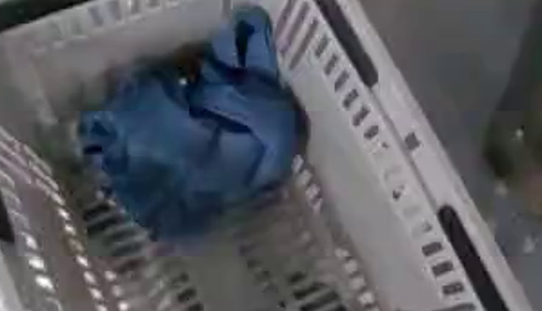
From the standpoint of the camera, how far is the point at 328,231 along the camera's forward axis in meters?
0.437

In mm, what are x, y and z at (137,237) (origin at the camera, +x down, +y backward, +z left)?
(59, -429, 96)

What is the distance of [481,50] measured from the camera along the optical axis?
52.1 centimetres

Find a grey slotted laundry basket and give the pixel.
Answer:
(428, 242)

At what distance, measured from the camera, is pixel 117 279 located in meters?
0.418

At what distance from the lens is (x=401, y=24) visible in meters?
0.524

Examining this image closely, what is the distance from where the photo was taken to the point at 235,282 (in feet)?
1.391

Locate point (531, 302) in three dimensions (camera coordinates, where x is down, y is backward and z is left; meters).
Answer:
(0.112, -0.452, -0.197)

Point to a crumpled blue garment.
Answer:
(195,137)

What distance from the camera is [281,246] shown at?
0.434 m

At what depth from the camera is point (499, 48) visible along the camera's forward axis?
0.523 m

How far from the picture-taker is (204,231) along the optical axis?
42.8 centimetres
